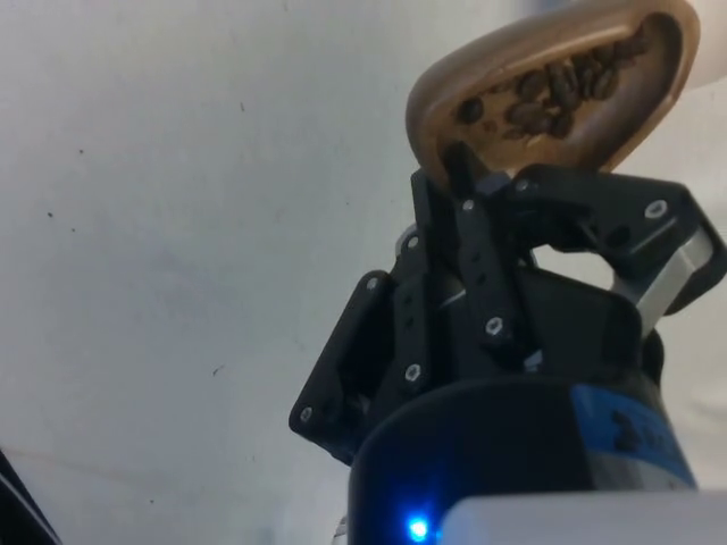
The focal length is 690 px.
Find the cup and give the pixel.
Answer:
(557, 80)

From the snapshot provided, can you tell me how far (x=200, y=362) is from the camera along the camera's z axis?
1.954ft

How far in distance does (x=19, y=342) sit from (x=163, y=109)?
260 millimetres

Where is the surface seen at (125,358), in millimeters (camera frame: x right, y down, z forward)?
(-205, 63, 591)

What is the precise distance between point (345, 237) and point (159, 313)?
0.169 m

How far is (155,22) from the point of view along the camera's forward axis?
0.414 m

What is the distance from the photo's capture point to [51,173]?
0.478 m

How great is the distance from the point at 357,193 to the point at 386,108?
67 mm

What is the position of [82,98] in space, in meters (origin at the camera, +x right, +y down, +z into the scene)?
(-0.180, -0.119, 0.444)

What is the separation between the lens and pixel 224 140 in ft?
1.518

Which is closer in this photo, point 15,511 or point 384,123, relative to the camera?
point 384,123

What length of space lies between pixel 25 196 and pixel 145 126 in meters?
0.109

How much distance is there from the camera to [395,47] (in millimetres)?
424

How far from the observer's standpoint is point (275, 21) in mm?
414

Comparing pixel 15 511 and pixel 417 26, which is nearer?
pixel 417 26

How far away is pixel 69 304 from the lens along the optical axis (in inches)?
21.79

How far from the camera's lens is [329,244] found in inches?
20.37

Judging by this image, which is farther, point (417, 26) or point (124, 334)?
point (124, 334)
